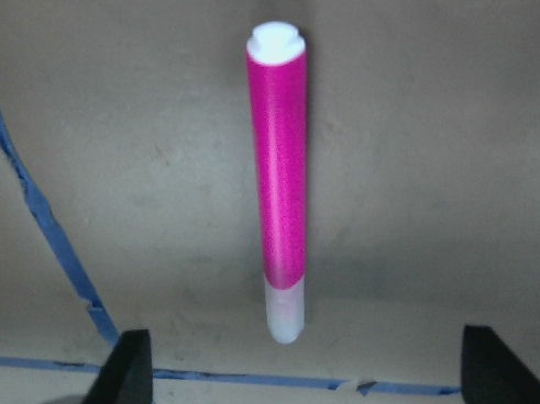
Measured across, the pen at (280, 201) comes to 1.5cm.
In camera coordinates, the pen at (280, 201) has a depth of 16.0cm.
